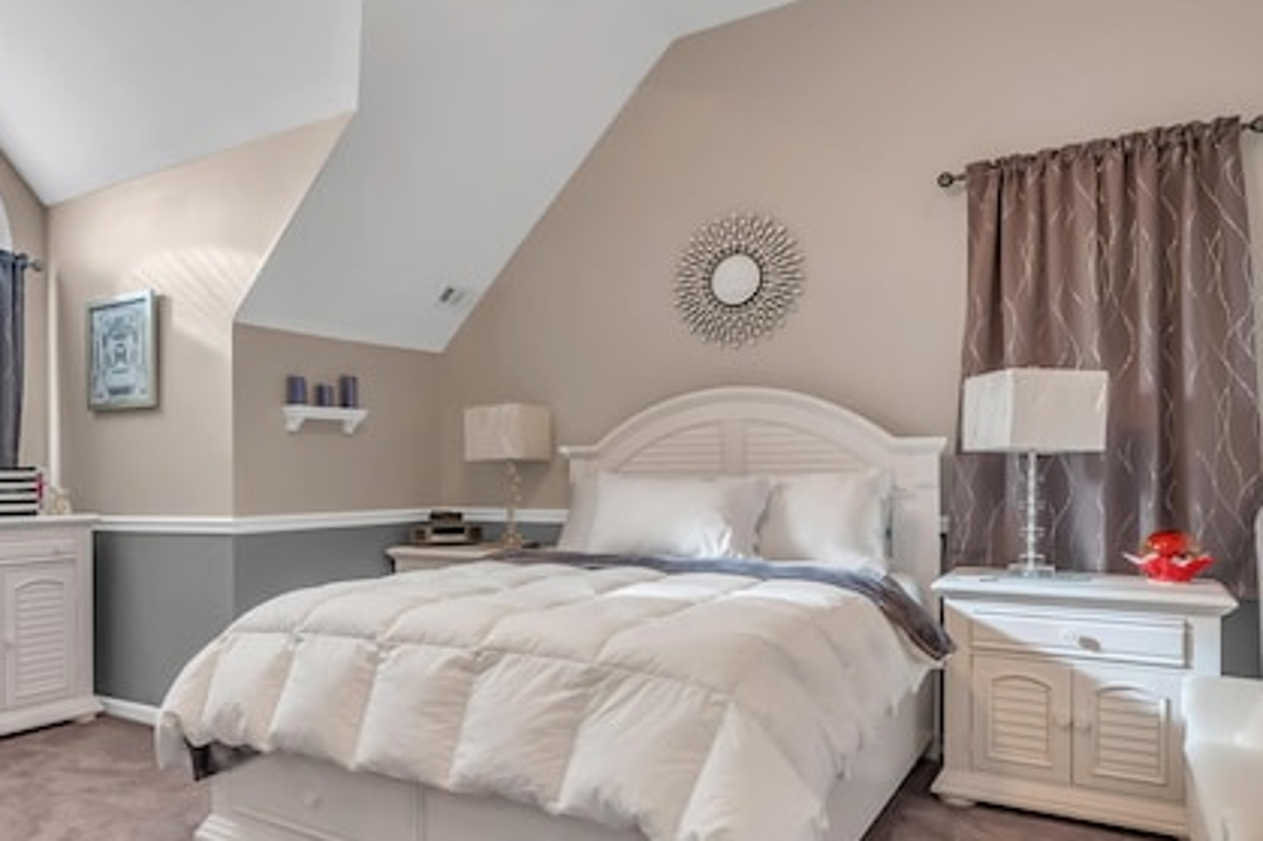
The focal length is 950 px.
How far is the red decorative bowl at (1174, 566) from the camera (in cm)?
287.6
